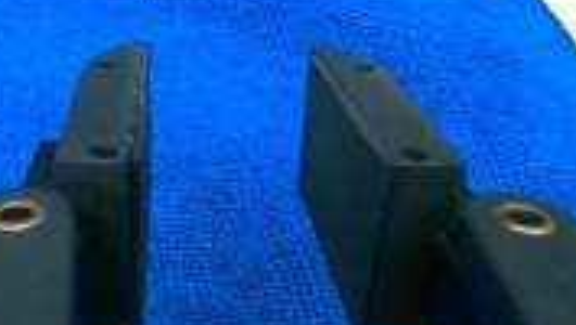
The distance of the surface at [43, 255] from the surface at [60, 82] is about 108 mm.
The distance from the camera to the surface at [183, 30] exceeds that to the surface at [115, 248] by 100 mm.
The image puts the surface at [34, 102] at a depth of 159 mm.
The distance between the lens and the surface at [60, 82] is 163 mm.
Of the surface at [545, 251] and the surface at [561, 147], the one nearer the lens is the surface at [545, 251].
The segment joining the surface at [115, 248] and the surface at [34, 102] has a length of 94 mm.
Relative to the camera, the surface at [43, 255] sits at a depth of 64 mm.
